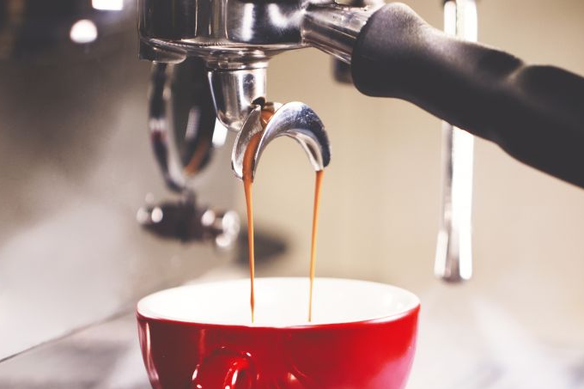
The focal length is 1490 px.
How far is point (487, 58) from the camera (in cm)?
41.1
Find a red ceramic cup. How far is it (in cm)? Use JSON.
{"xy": [279, 369], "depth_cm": 46.1}
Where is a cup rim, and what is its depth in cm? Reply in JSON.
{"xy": [299, 325], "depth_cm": 46.1}
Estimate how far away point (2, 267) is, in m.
0.510
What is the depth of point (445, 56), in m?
0.416
